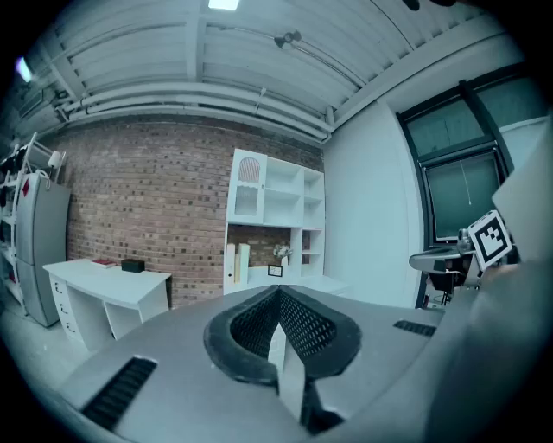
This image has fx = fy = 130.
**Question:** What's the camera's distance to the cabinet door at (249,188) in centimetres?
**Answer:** about 107.1cm

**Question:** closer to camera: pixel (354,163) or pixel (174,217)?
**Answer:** pixel (174,217)

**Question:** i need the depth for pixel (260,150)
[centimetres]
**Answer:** about 148.0cm

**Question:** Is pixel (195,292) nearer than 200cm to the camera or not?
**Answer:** yes

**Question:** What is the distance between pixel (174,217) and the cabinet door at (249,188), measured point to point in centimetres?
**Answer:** about 78.5cm

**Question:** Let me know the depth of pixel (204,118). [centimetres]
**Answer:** about 121.9cm

